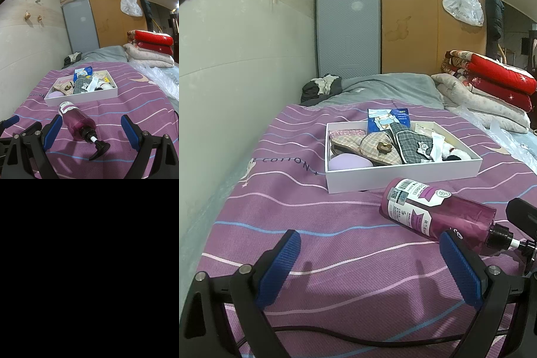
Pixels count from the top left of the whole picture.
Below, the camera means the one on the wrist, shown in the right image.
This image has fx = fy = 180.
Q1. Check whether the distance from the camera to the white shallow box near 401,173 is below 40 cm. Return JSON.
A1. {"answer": true}

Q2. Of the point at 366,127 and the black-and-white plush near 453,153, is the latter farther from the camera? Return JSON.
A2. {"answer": false}

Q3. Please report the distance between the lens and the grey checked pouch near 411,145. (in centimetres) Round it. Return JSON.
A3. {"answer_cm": 28}

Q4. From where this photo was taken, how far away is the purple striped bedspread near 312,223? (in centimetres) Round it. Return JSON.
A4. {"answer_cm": 20}

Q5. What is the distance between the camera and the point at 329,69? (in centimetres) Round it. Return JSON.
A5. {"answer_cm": 107}

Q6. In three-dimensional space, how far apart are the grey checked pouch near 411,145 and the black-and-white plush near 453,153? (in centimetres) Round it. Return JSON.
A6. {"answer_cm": 8}

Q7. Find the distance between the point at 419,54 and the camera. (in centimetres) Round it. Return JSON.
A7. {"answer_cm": 95}

